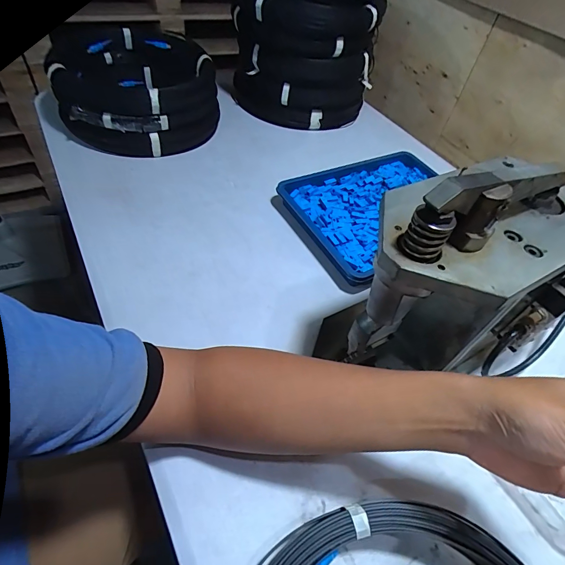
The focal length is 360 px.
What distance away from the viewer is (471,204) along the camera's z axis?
0.262 m

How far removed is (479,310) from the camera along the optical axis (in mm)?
356

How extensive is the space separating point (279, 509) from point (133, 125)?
0.595m

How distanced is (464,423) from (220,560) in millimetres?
237

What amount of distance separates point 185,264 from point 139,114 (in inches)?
11.96

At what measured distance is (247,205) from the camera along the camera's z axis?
632 mm

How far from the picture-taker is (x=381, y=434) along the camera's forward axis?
28.2 centimetres

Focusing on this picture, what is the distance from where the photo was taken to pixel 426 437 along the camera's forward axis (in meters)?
0.271

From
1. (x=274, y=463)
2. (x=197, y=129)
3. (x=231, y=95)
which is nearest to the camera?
(x=274, y=463)

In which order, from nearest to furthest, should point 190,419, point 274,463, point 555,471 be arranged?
point 555,471 < point 190,419 < point 274,463

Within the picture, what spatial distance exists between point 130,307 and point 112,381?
22.2 centimetres

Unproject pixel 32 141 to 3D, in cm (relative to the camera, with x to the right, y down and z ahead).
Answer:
(-89.8, -50.9, 130.4)

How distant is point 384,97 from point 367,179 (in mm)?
485

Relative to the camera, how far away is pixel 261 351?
0.344m

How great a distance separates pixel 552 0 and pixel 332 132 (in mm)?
553

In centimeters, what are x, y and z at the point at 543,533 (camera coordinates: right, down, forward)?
(26.3, 25.3, 36.5)

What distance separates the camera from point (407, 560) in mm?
334

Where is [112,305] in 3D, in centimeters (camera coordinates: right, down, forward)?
(-21.8, 2.9, 46.5)

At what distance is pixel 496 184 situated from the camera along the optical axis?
0.845 ft

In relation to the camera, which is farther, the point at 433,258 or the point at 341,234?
the point at 341,234

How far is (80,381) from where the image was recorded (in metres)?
0.245

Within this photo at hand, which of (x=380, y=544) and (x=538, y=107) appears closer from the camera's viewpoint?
(x=380, y=544)

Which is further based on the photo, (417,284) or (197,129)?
(197,129)
